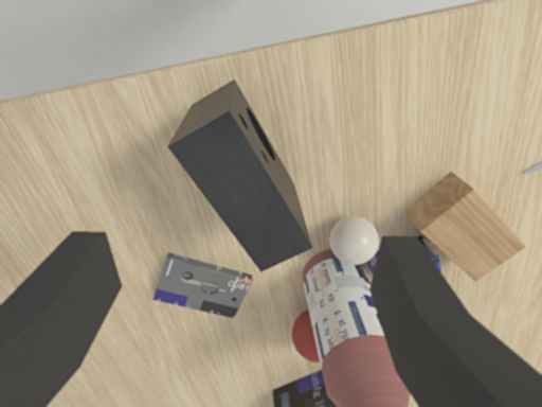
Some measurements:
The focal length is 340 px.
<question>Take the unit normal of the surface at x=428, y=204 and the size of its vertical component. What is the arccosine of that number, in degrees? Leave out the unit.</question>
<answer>90</answer>
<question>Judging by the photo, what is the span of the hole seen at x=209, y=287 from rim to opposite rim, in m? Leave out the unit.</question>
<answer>0.020</answer>
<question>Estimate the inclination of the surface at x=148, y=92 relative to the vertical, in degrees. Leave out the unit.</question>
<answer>90</answer>
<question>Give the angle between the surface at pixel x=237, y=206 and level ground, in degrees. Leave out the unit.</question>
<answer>0</answer>
